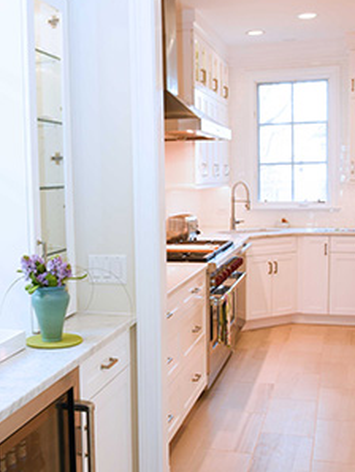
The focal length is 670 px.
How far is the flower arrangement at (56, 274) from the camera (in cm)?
230.9
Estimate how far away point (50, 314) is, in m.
2.330
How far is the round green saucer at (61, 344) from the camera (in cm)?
236.1
